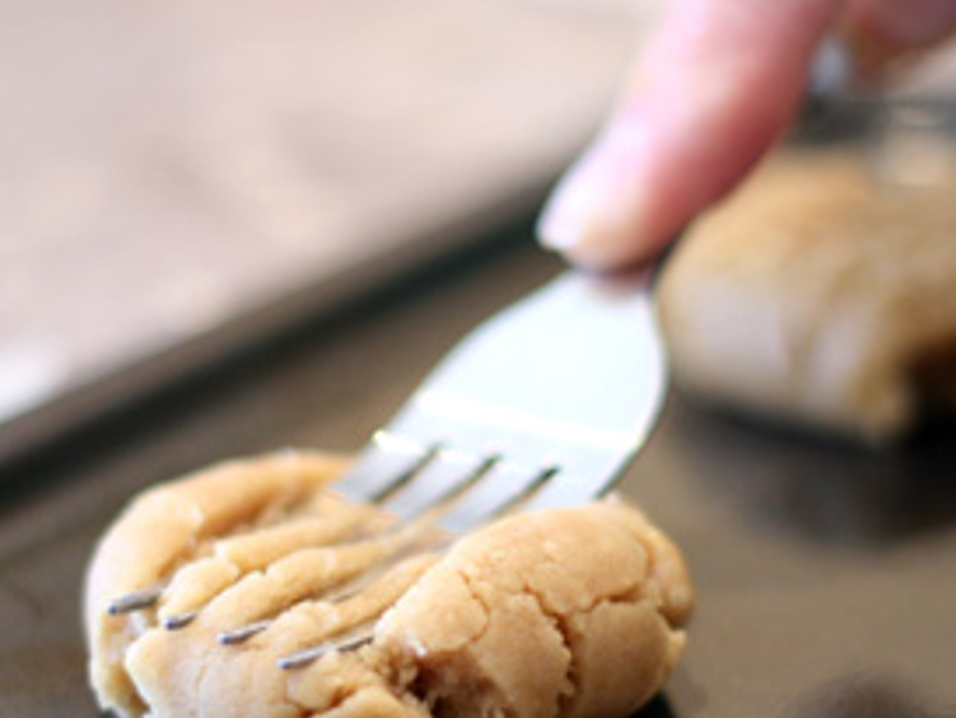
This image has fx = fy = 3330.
[request] How far apart are the flattened cookie dough located at (428,642) and point (141,232) in real space, point to point? Answer in inches.
[reply] 6.6
[request] Let me check the distance from point (954,306) to the metal fork located at (495,432). Answer in inches.
[reply] 2.5
[request] Quick sanity check: the flattened cookie dough located at (428,642) more than 30 inches out from the camera?
[reply] No
[request] Point (43,691) vs point (954,306), which is nearer the lens?
[reply] point (43,691)
[request] Where along the depth axis is the metal fork located at (495,432), counting from the camera? Answer in inches.
[reply] 12.3
